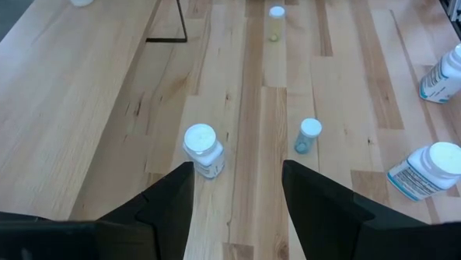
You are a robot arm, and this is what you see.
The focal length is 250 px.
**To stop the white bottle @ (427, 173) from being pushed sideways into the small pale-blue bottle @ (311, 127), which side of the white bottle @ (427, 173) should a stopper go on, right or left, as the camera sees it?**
left

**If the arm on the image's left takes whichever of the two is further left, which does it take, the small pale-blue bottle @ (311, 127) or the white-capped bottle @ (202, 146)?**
the white-capped bottle

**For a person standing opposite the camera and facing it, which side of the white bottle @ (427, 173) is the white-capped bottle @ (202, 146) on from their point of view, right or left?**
right

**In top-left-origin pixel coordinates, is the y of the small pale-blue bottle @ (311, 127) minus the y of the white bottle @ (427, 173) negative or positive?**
negative

